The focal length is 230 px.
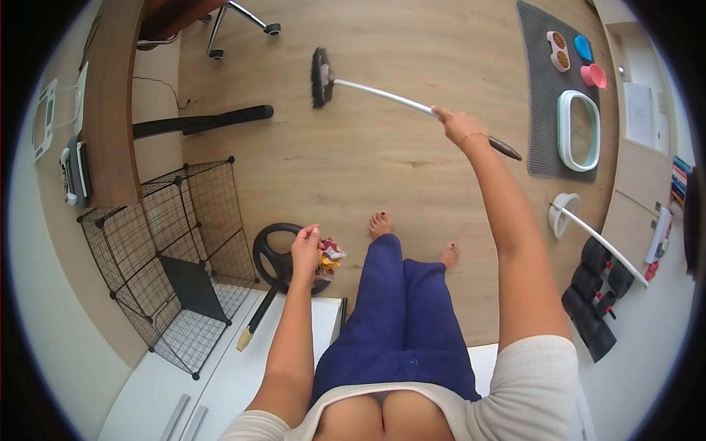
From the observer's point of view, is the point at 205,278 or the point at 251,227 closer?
the point at 205,278

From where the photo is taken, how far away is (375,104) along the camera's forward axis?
781mm

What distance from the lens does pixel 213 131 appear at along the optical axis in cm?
86.8

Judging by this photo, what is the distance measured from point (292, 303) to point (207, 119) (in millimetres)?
980

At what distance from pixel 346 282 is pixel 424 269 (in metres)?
0.413

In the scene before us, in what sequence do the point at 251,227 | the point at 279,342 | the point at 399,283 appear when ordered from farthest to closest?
1. the point at 251,227
2. the point at 399,283
3. the point at 279,342

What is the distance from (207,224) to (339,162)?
62.3 cm

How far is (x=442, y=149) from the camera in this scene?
83.4cm

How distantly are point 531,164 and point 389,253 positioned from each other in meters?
0.774

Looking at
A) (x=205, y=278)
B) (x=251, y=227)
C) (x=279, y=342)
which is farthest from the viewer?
(x=251, y=227)

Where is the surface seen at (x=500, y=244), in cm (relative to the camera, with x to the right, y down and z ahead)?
(20.1, 2.9, 26.6)

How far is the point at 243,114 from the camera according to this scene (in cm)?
82.3

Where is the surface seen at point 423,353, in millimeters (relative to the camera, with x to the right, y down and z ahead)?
(146, 278, 412)

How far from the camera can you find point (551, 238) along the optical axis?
34.69 inches

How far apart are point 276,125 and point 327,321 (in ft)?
2.881

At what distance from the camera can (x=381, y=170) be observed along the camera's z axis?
887 mm

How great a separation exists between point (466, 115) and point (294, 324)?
508 millimetres

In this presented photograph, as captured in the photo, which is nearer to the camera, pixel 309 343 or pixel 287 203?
pixel 309 343

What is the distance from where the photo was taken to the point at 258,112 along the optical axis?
81.5 cm

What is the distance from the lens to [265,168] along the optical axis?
3.043 ft

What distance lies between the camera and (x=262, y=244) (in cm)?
109.6

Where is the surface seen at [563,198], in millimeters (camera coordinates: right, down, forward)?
(998, -120, 732)
